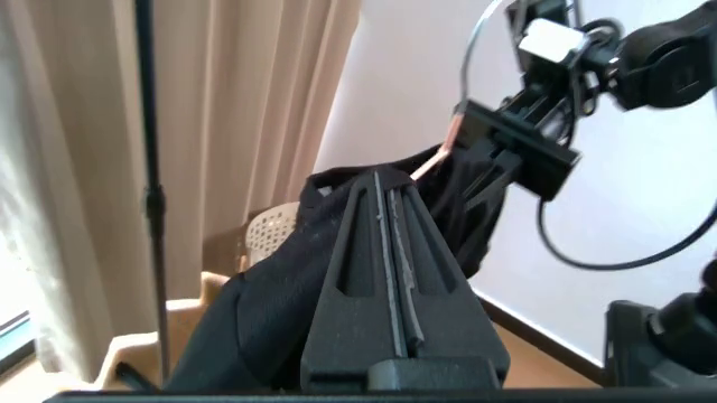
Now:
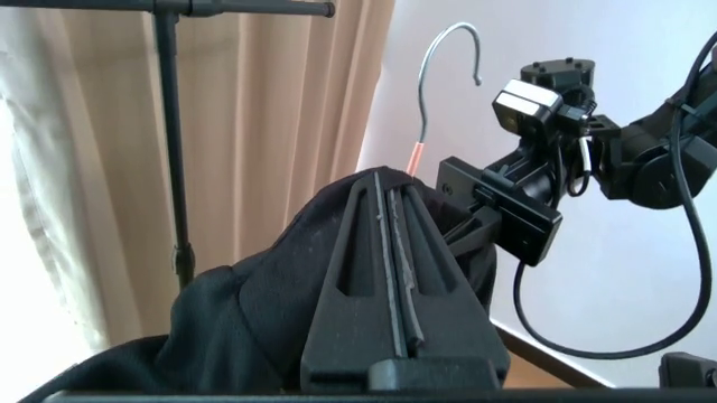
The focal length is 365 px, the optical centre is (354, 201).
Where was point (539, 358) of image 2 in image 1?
[491, 311]
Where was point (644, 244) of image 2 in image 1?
[595, 209]
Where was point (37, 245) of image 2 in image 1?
out of view
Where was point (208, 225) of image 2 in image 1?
[175, 171]
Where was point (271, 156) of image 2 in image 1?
[243, 101]
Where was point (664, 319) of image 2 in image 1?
[603, 276]
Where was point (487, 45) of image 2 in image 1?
out of view
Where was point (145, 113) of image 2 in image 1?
[105, 40]
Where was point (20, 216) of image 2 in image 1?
out of view
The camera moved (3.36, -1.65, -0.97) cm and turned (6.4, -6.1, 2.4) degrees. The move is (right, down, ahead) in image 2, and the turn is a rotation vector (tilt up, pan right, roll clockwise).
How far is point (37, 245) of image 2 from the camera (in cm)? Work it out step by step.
Same point in image 1: out of view, so can't triangulate
Depth by eye ~ 64.4 cm
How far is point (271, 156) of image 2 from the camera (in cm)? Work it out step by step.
Same point in image 1: (243, 101)
Lens distortion: small
Without the rotation = (243, 101) rotated by (-6.4, 6.1, -2.4) degrees = (283, 149)
Shift in x = 283 - 271 = 12 px
Pixels from centre = 283 - 354 = -71 px
Depth = (focal length * move right - pixels from centre * move ahead) / shift = (365 * 3.36 - (-71) * (-0.97)) / 12 = (1226.4 - 68.87) / 12 = 1157.53 / 12 = 96.5 cm
